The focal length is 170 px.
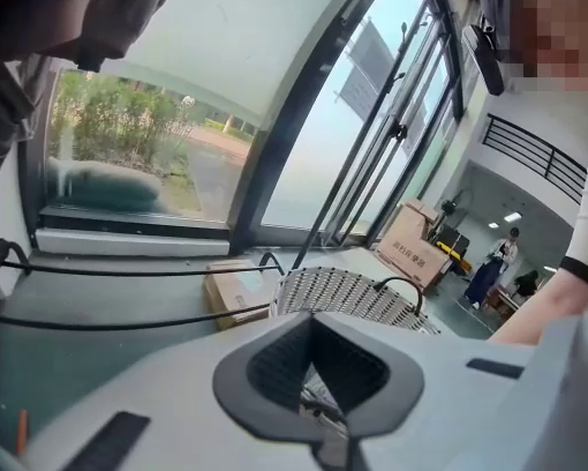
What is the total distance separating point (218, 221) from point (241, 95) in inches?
22.98

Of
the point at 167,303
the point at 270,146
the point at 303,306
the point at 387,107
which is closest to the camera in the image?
the point at 303,306

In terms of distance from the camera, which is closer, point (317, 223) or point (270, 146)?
point (317, 223)

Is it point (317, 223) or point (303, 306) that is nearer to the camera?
point (303, 306)

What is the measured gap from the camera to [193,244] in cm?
71.3

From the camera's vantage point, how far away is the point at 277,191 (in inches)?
35.80

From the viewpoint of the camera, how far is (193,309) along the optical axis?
1.839 ft

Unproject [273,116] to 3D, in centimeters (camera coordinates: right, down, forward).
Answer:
(-8.9, -48.0, 61.2)

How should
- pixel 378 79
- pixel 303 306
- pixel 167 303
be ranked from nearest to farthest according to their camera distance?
pixel 303 306
pixel 167 303
pixel 378 79

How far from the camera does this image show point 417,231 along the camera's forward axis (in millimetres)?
1519

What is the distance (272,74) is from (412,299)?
1845mm

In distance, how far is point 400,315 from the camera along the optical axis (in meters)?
0.37

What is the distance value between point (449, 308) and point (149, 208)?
8.907 ft

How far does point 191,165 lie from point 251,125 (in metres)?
0.31

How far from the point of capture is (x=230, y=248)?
0.85 meters

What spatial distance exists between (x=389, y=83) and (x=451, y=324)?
2.00 meters

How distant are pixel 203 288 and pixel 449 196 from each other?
11.319 feet

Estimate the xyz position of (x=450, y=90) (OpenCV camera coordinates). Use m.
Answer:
(1.731, -1.624, 1.113)

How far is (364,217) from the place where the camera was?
5.499 ft

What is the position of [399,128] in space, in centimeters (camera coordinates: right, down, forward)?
(78.2, -80.0, 102.6)

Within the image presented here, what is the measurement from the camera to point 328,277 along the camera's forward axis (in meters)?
0.39

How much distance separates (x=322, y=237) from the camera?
134.3 cm
